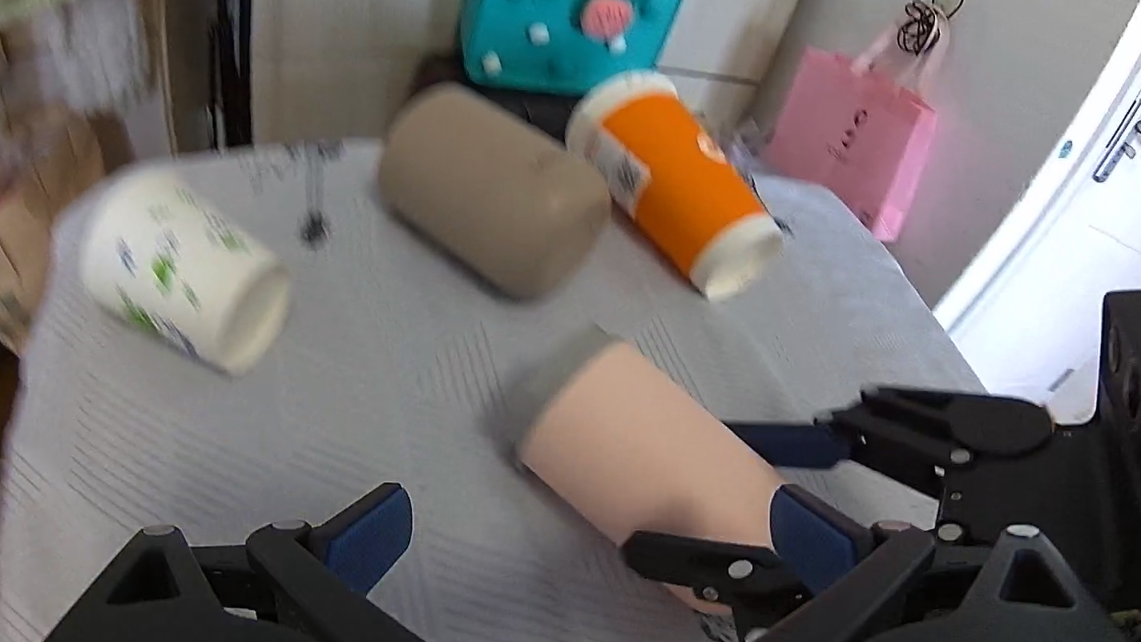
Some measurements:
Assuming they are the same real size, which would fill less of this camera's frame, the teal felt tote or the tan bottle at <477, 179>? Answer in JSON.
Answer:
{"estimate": "the teal felt tote"}
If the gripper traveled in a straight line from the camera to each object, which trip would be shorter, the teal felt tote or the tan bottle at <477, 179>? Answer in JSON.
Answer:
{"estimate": "the tan bottle"}
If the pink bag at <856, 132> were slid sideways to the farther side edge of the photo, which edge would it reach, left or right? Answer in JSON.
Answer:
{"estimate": "left"}
